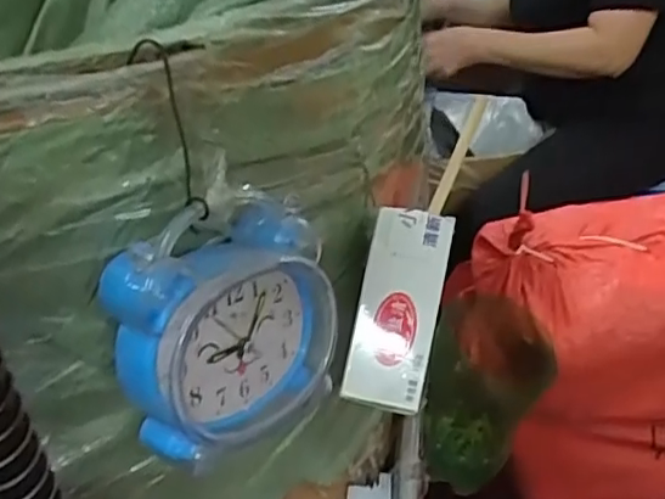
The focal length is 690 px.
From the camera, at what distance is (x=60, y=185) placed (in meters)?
0.252

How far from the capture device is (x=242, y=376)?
1.012 feet

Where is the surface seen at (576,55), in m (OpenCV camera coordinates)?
(0.370, -0.294, 1.052)

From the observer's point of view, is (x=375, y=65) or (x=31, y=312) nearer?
(x=31, y=312)

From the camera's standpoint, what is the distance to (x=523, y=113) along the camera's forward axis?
1324 mm

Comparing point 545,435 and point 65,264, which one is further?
point 545,435

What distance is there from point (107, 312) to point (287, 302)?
8.2 cm

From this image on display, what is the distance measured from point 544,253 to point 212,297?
435 mm

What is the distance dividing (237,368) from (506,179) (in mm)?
985

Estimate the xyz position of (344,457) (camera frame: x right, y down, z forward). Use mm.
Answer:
(9, 145, 486)

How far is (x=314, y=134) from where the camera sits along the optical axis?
35.7 centimetres

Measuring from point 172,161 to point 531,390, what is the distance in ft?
1.491

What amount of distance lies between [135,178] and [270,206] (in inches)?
2.34

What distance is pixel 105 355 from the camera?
0.288 metres

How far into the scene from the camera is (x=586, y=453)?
2.177 feet

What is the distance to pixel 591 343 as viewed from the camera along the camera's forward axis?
592 millimetres

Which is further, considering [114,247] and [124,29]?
[124,29]

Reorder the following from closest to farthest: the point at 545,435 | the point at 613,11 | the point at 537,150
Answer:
the point at 545,435 < the point at 613,11 < the point at 537,150

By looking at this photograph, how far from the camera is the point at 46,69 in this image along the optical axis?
243 mm

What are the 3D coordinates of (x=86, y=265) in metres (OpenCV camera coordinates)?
(-0.095, 0.006, 0.269)

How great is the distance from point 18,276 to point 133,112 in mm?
73

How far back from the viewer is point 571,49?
3.417 feet

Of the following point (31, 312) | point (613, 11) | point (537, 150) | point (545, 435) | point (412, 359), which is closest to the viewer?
point (31, 312)
